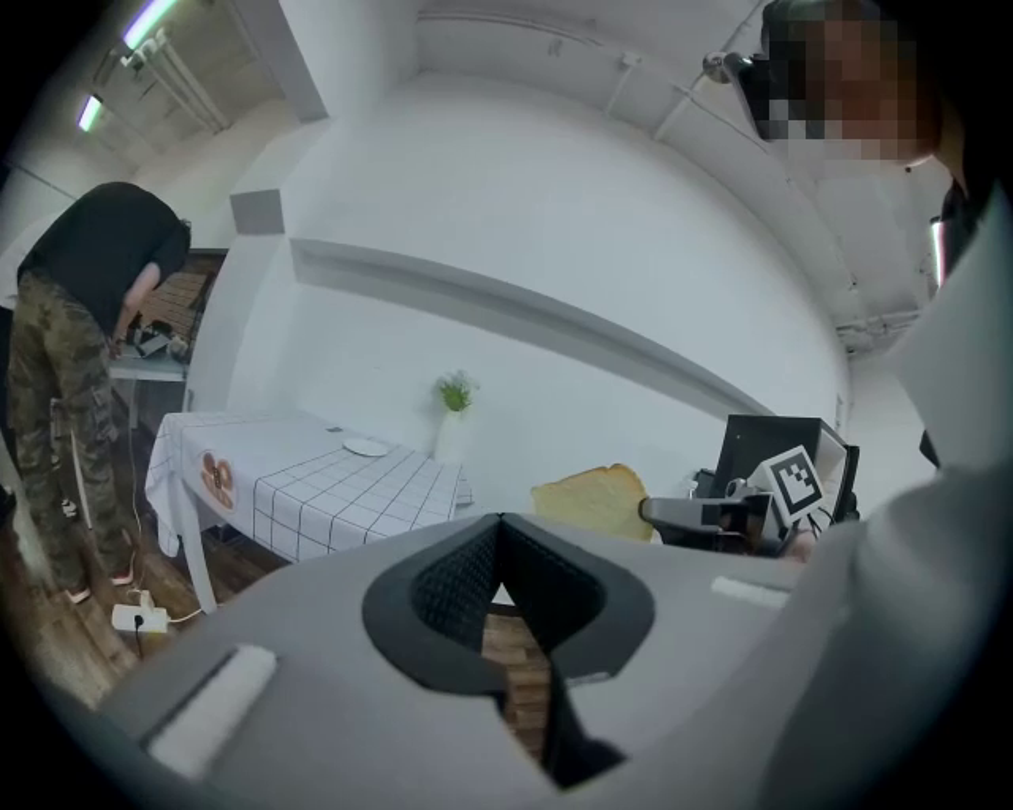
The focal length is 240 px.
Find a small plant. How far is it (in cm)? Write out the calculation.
Pixel: (455, 389)
Opposite edges: (444, 377), (471, 404)
Size in the image = sqrt((471 - 444)^2 + (404 - 377)^2) = 38 px
Real size ≈ 13.9 cm
Depth = focal length * real size / size in the image = 240 * 13.9 / 38 = 87.8 cm
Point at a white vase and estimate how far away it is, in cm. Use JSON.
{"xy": [451, 440], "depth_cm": 89.1}
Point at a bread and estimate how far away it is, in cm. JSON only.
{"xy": [599, 499], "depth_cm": 24.8}
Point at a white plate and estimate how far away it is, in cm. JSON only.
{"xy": [360, 445], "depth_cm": 74.5}
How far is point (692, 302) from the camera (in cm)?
92.9
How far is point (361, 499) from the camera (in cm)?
46.2
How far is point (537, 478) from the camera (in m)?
1.001
